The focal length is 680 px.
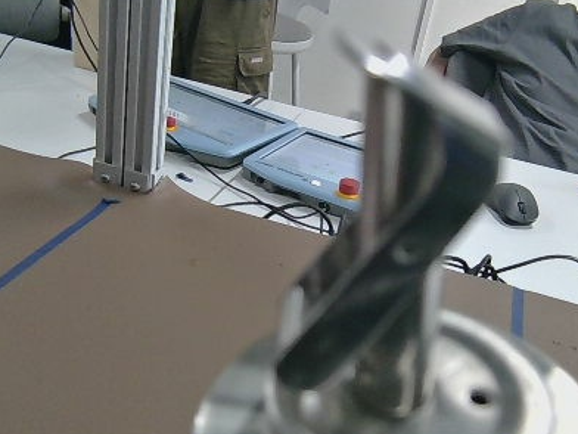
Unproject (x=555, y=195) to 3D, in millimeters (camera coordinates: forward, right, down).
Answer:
(1140, 449, -36)

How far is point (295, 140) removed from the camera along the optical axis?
1.11 m

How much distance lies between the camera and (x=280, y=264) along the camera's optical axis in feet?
2.04

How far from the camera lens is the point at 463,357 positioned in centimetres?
15.8

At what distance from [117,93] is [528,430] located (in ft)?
1.89

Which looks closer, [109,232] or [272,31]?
[109,232]

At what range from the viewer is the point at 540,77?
1.55m

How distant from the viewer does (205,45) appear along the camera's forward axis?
1.67m

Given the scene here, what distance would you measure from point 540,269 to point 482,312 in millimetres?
345

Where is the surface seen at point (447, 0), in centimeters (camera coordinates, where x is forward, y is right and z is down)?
(232.6, 53.8, -73.2)

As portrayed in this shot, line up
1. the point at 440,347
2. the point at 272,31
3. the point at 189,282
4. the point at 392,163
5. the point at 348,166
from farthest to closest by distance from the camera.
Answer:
the point at 272,31 > the point at 348,166 > the point at 189,282 > the point at 440,347 > the point at 392,163

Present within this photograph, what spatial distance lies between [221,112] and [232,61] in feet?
1.82

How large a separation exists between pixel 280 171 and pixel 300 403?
2.768ft

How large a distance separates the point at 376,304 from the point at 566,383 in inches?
2.42

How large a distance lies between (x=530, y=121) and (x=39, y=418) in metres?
1.34

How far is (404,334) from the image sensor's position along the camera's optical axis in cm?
13.7

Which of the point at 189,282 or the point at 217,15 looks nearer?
the point at 189,282

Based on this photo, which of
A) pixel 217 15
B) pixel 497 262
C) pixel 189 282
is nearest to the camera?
pixel 189 282

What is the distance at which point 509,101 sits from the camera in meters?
1.57

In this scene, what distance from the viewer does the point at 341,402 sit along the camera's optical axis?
147mm

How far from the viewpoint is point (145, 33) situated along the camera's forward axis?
24.53 inches

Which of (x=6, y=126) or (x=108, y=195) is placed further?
(x=6, y=126)

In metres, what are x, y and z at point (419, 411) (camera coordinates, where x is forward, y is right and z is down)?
(0.144, 0.028, 0.042)
